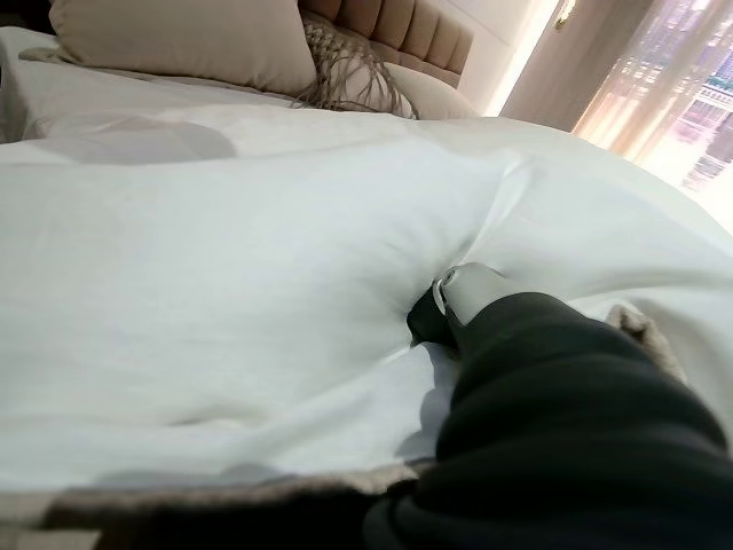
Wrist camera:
Prompt: Is the gap between the camera and the padded headboard seen at <402, 30> smaller than 7 feet?
Response: Yes.

Prompt: Is the gap between the camera and the surface at <396, 20> smaller than 3 feet?
Response: No.

Prompt: Is the gap between the camera and the surface at <132, 57> smaller than 4.4 feet?
Response: Yes.

Prompt: Is the gap between the camera and the surface at <449, 54> smaller than 3.4 feet?
Response: No.

Prompt: Is the gap between the camera and the surface at <529, 96> smaller than 10 feet?
Response: Yes.

Prompt: Is the gap between the camera and the surface at <307, 67> smaller than 2 feet?
Response: No.

Prompt: Along the viewing direction, how far away is the surface at <187, 26>? A rough figure will do.
Response: 2 feet.

